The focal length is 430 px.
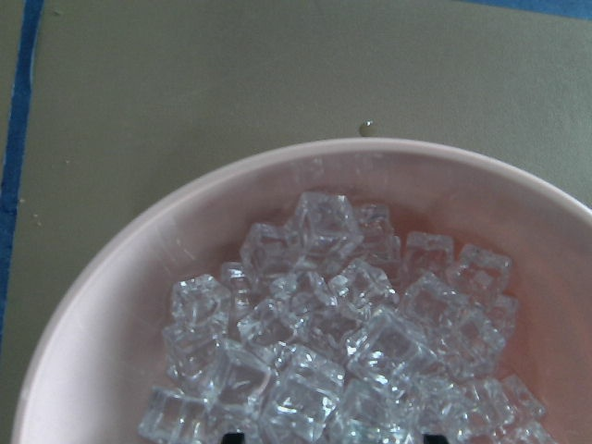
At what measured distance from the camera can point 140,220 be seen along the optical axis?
0.388 ft

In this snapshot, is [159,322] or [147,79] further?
[147,79]

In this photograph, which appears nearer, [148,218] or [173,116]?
[148,218]

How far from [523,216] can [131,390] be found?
0.521 feet

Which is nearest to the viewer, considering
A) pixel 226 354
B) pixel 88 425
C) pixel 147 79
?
pixel 88 425

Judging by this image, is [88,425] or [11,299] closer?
[88,425]

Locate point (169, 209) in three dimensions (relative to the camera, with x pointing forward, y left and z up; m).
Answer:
(0.117, 0.035, 0.003)

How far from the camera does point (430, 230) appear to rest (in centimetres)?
17.3

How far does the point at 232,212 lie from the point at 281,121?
0.077 meters

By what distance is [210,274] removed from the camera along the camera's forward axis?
176mm

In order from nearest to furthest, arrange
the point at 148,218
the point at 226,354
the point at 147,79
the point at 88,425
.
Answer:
the point at 148,218, the point at 88,425, the point at 226,354, the point at 147,79

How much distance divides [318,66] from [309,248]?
0.094 metres

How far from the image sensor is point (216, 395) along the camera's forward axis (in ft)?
0.570

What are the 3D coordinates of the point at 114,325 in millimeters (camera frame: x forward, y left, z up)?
(149, 64, -36)

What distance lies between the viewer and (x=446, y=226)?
168 mm

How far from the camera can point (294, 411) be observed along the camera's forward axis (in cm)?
16.8

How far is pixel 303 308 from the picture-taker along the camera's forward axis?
172 mm

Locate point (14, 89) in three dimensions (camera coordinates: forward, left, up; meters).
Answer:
(0.213, 0.141, 0.066)

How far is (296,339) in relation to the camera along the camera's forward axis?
172 millimetres

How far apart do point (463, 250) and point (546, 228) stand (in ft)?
0.145

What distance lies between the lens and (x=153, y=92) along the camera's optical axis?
0.211 meters

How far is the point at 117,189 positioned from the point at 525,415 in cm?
21.1
